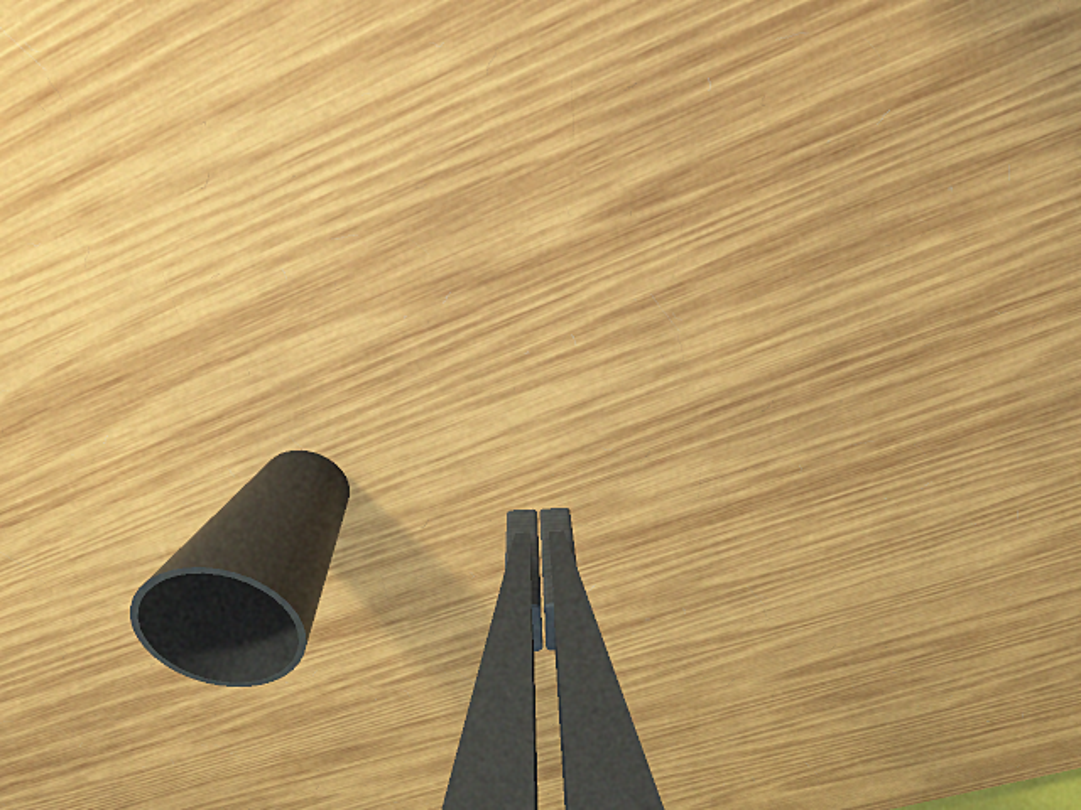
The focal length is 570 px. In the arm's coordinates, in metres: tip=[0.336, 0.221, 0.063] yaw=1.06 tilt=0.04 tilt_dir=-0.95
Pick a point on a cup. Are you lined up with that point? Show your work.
Cup: pixel (255, 549)
Where the gripper would land: (536, 386)
Error right in the image ≈ -0.113 m
Error up in the image ≈ -0.027 m
Image right, in the arm's axes = (cos(yaw), sin(yaw)) = (cos(1.06), sin(1.06)) = (0.489, 0.872)
Image up, in the arm's axes = (-sin(yaw), cos(yaw)) = (-0.872, 0.489)
Move = error right · image right + error up · image up = -0.113 · (0.489, 0.872) + (-0.027) · (-0.872, 0.489) = (-0.032, -0.112) m
New position = tip + move = (0.336, 0.221) + (-0.032, -0.112) = (0.304, 0.109) m
Distance to move = √((-0.032)² + (-0.112)²) = 0.116 m
Lined up (within 0.02 m)? 0.116 ≥ 0.02, so no
